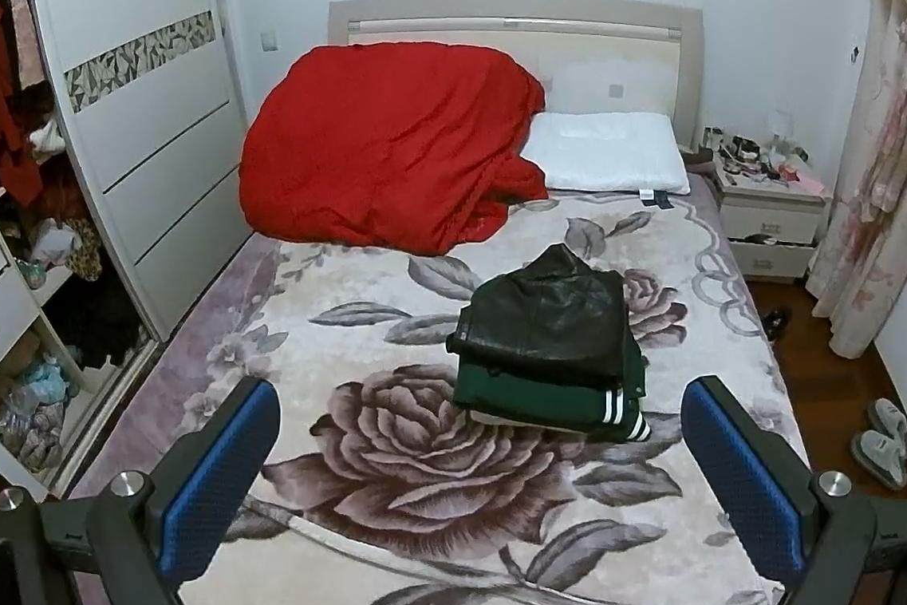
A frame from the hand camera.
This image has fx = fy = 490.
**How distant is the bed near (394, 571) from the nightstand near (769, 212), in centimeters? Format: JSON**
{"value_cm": 164.3}

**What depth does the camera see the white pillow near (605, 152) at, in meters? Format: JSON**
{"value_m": 1.554}

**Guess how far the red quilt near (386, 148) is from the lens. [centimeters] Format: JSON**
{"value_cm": 134.4}

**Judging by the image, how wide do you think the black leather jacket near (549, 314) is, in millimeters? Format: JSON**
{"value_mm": 279}

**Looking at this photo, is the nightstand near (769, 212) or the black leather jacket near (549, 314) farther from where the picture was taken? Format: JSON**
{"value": "nightstand"}

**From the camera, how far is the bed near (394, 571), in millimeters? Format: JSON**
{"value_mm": 600}

